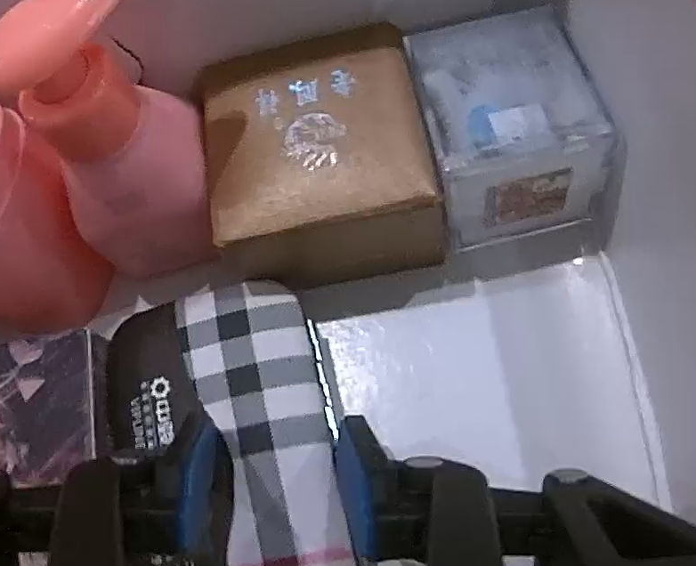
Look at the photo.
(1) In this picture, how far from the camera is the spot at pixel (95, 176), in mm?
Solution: About 168 millimeters.
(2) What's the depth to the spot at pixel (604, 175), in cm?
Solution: Maybe 18.1 centimeters.
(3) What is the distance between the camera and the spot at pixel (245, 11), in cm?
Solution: Maybe 18.0 centimeters.
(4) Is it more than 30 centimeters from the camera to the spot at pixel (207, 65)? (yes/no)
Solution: no
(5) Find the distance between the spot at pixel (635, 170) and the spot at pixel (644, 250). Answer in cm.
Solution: Around 2.1 centimeters, point to point.
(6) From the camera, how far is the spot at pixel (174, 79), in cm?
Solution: Somewhere near 19.4 centimeters.
